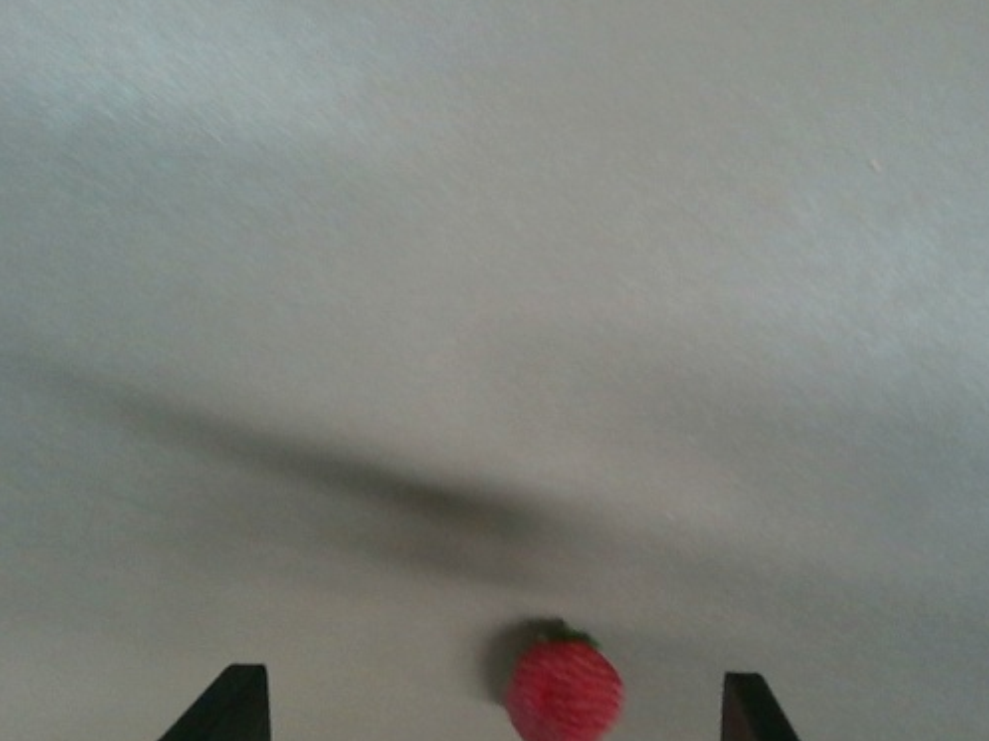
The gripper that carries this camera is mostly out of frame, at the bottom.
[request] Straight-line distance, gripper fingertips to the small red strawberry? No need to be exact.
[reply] 5 centimeters.
